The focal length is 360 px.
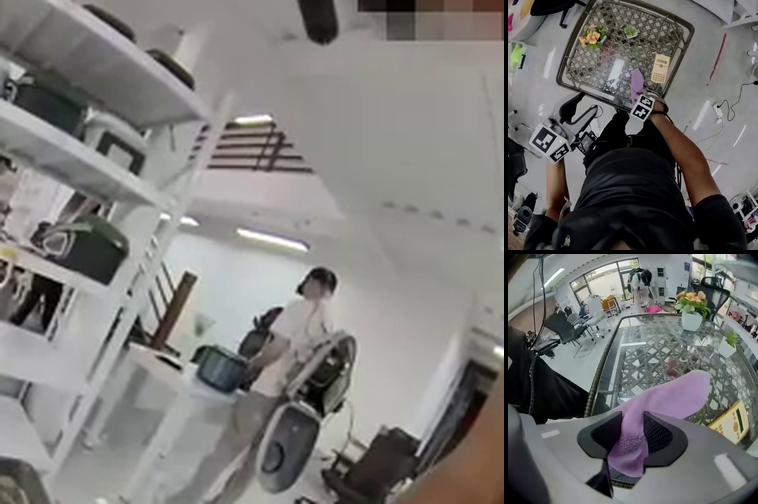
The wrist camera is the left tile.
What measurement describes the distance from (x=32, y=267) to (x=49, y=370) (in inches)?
18.90

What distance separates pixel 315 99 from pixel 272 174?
2.161m

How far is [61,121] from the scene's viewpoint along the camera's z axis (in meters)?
1.266

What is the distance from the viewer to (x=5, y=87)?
1150 millimetres

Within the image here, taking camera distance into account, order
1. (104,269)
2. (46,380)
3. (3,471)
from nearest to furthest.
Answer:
(3,471) → (46,380) → (104,269)

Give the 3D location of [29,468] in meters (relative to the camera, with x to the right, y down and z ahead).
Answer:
(-0.396, 0.419, 0.521)

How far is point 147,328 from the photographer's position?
5.449 meters

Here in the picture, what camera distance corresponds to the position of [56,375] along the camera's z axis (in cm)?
124.6

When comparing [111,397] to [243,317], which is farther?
[243,317]

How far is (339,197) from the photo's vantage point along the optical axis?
3.841m

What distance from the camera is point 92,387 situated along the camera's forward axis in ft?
4.403

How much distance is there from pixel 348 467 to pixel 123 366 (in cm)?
284.2

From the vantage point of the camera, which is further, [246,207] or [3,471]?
[246,207]

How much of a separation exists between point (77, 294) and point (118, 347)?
1.811 ft

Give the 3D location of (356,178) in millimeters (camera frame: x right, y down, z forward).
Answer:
(987, -687, 3820)

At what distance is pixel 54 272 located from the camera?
3.763ft

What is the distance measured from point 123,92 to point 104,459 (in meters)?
2.065

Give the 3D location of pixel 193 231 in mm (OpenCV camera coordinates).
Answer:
(-1019, -379, 6776)

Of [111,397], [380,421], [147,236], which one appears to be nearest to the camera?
[147,236]

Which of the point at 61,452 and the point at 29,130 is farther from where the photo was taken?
the point at 61,452

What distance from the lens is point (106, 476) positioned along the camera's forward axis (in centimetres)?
171.8

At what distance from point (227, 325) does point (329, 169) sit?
2938 millimetres

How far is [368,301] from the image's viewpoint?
16.745 feet
